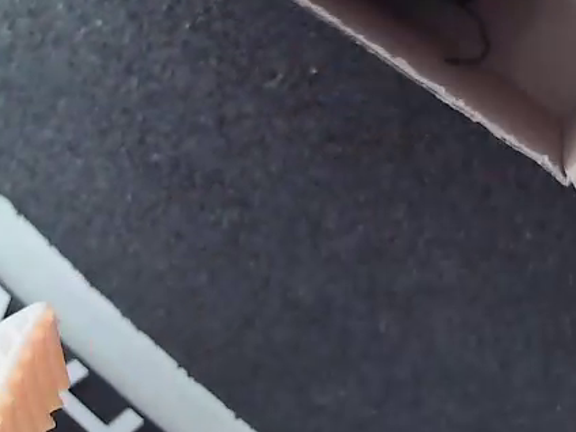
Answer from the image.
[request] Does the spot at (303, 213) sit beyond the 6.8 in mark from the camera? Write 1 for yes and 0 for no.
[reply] 1
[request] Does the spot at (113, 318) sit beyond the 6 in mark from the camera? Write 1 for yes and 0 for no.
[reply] 1
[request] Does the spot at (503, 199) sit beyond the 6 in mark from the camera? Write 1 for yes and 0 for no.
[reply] 1
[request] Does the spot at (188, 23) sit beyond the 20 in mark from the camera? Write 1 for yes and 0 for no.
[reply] 0
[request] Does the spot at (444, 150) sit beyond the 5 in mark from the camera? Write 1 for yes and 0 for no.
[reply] 1
